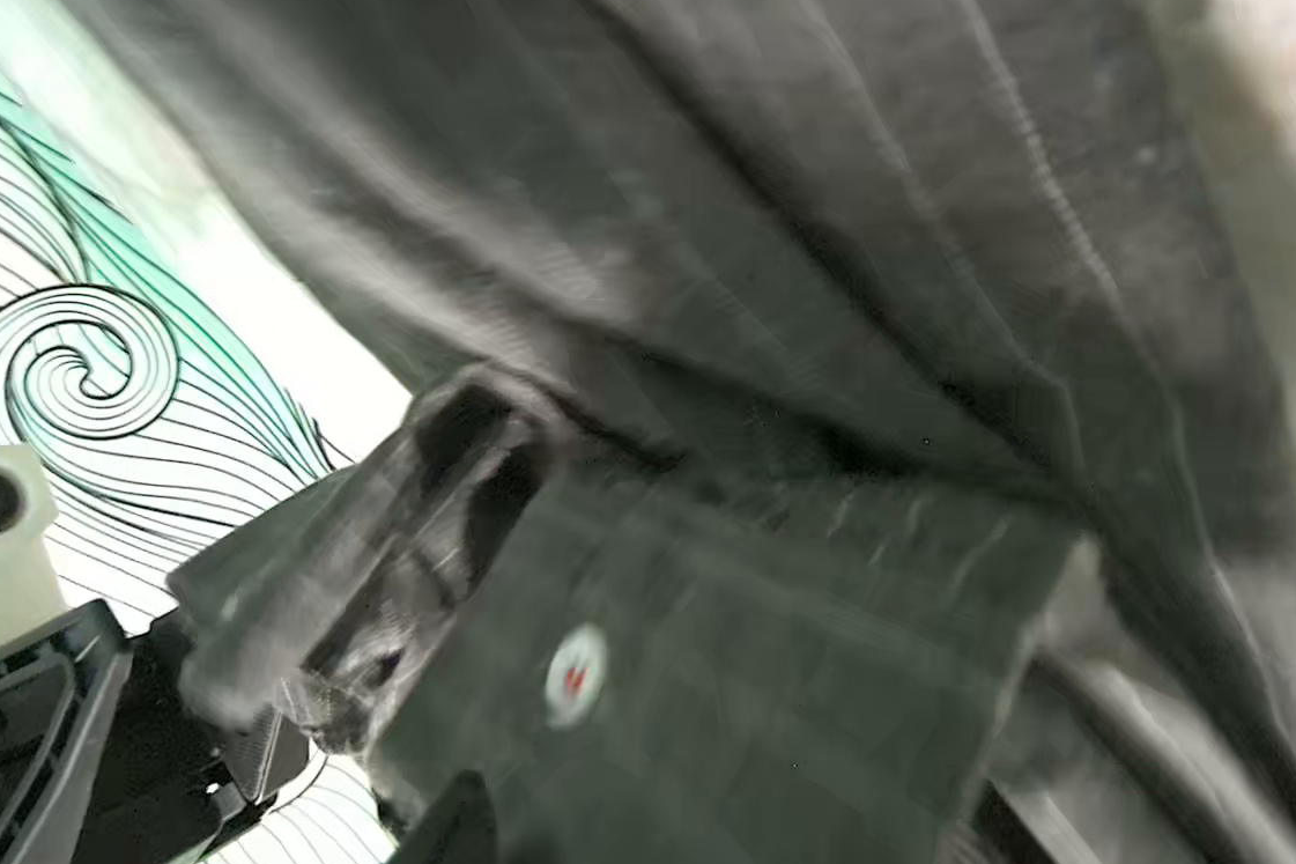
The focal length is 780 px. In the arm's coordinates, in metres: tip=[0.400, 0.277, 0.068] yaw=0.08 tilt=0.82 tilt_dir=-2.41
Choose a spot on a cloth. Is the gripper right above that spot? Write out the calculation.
Cloth: at (806, 59)
Going straight down, the gripper lands at: (697, 815)
Offset right in the picture ≈ -0.023 m (measured parallel to the ground, though from here the point appears right of the landing spot)
Offset up in the picture ≈ 0.065 m
Picture right, in the arm's axes = (cos(yaw), sin(yaw)) = (cos(0.08), sin(0.08)) = (0.997, 0.080)
Picture up, in the arm's axes = (-sin(yaw), cos(yaw)) = (-0.080, 0.997)
Move = offset right * picture right + offset up * picture up = -0.023 * (0.997, 0.080) + 0.065 * (-0.080, 0.997) = (-0.028, 0.063) m
Target = tip + move = (0.400, 0.277) + (-0.028, 0.063) = (0.372, 0.340) m
Distance to move = sqrt((-0.028)^2 + 0.063^2) = 0.069 m
Lined up (within 0.02 m)? 0.069 >= 0.02, so no
